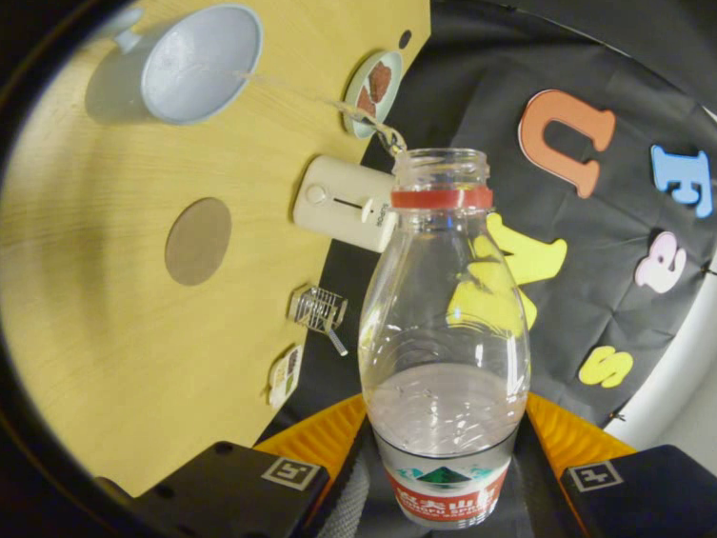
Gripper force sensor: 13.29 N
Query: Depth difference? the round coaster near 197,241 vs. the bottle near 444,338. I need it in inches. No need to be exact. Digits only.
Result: 9
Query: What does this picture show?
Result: It shows a gripper holding a plastic bottle near a table set with a cup, a toaster and a few other items, in front of a black cloth with coloured letters.
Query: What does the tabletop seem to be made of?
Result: It looks like light-coloured wood.
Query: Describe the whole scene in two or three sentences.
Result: A gripper with orange and black fingers holds a clear plastic bottle with some clear liquid in it, beside a light wooden table. On the table are a pale grey cup, a round brown disc, a cream toaster, a plate with brown food and a small wire basket. Behind it hangs a black cloth with colourful letter shapes on it.
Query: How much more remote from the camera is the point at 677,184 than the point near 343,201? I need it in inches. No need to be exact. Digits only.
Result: 7
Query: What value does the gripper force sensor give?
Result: 13.29 N
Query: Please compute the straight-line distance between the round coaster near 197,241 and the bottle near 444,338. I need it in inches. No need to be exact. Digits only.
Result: 12
